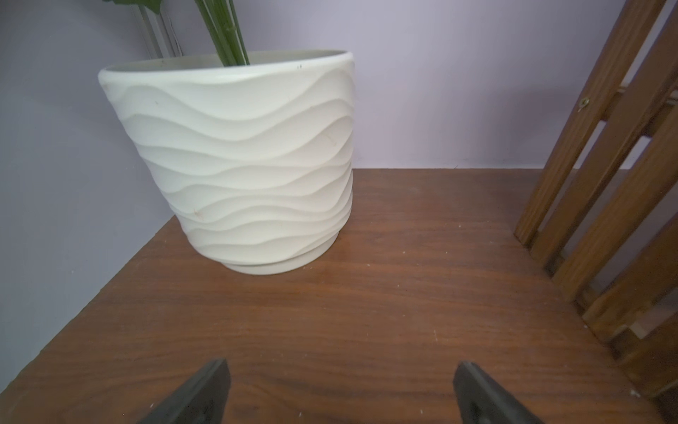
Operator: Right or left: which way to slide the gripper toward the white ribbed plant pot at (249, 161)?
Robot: Left
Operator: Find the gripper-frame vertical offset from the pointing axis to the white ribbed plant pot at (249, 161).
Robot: Up by 4.9 centimeters
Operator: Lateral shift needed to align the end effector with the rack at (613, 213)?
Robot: Right by 21.4 centimeters
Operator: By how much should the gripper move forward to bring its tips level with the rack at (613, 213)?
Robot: 10.7 centimeters
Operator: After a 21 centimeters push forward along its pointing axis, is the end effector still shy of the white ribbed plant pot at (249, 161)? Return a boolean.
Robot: False
